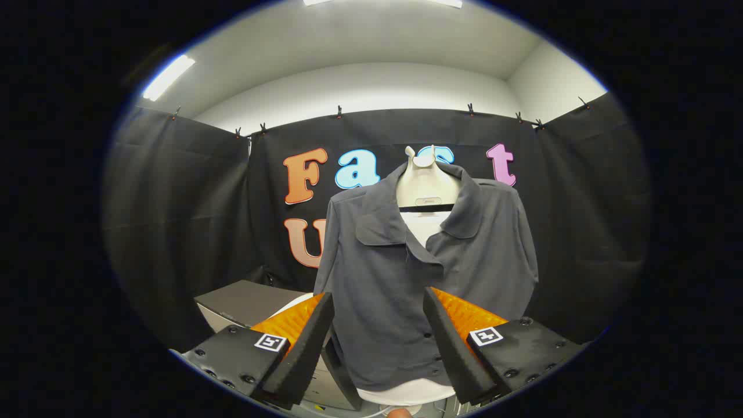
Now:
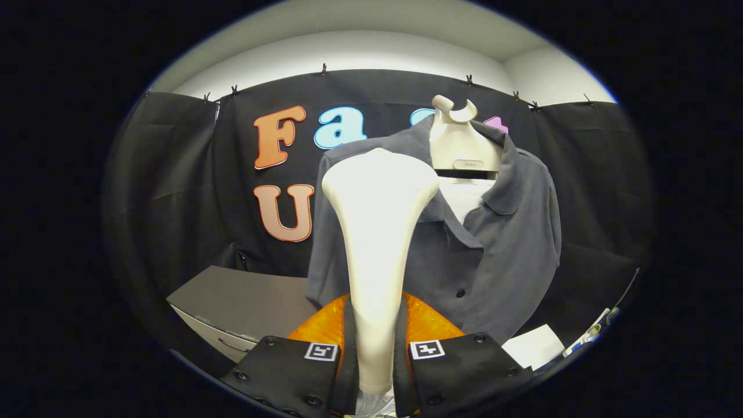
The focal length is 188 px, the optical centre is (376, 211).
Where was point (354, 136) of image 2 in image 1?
[369, 177]
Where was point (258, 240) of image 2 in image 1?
[286, 265]
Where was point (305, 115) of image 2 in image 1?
[326, 157]
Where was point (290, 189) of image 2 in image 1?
[315, 223]
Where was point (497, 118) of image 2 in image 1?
[500, 145]
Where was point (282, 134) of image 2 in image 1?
[308, 174]
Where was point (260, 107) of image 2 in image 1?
[288, 147]
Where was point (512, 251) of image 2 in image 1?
[475, 269]
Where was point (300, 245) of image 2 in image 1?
hidden
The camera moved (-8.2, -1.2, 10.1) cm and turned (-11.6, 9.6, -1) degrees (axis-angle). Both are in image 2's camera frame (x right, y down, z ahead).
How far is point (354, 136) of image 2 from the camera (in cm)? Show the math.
In image 1: (369, 177)
Lens distortion: too large to triangulate
Estimated depth: about 73.2 cm
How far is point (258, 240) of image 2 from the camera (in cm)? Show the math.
In image 1: (286, 265)
Lens distortion: too large to triangulate
Estimated depth: about 83.4 cm
